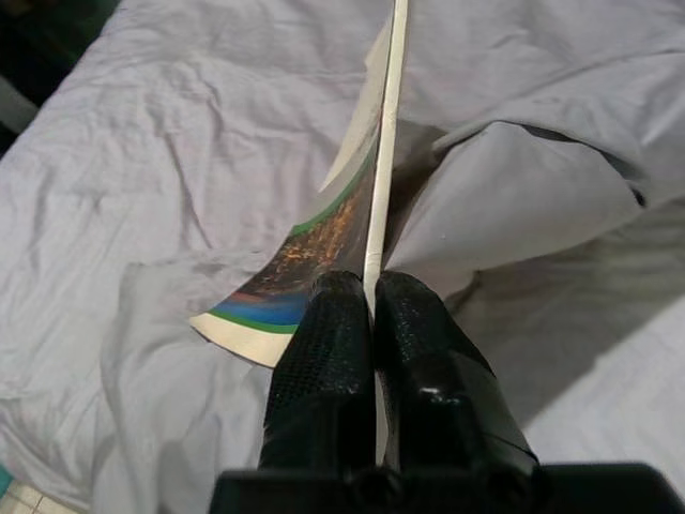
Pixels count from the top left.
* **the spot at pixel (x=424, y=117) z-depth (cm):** 43.9
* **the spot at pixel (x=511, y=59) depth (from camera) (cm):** 42.8
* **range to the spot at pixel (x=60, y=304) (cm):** 53.3
